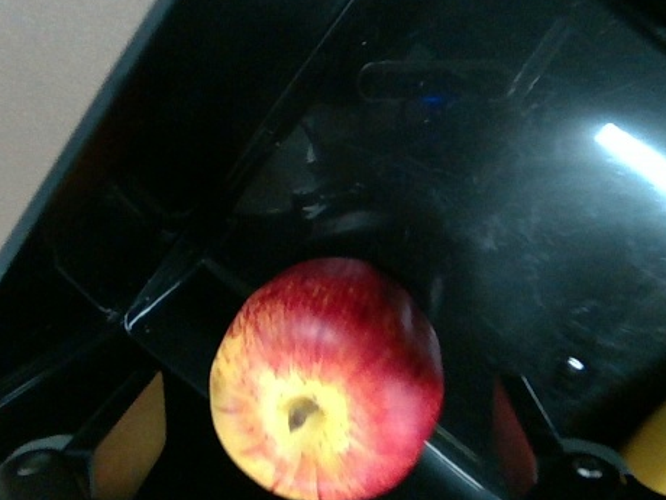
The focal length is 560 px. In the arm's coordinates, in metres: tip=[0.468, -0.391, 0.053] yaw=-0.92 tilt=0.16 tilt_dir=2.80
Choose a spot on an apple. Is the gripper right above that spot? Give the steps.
Apple: at (326, 380)
Spot straight below the gripper: (328, 408)
Gap right in the image ~ 0.001 m
Gap up in the image ~ 0.013 m
Image right, in the arm's axes = (cos(yaw), sin(yaw)) = (cos(-0.92), sin(-0.92)) = (0.606, -0.796)
Image up, in the arm's axes = (-sin(yaw), cos(yaw)) = (0.796, 0.606)
Move = gap right * image right + gap up * image up = 0.001 * (0.606, -0.796) + 0.013 * (0.796, 0.606) = (0.011, 0.007) m
Goal = tip + move = (0.468, -0.391) + (0.011, 0.007) = (0.479, -0.384) m
Length of the move = sqrt(0.011**2 + 0.007**2) = 0.013 m
Lined up (within 0.02 m)? 0.013 < 0.02, so yes
